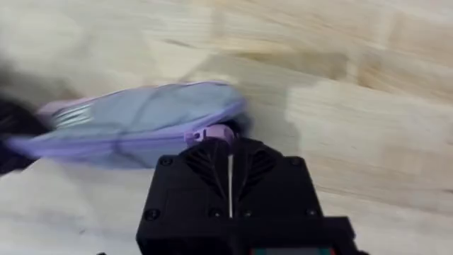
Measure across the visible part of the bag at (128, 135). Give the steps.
Physical size: about 7.7 cm
Opposite edges: (124, 91), (131, 167)
Size in the image = sqrt((131 - 124)^2 + (167 - 91)^2) = 76 px
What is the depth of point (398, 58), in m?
0.31
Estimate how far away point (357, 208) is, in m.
0.34
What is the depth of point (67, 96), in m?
0.29
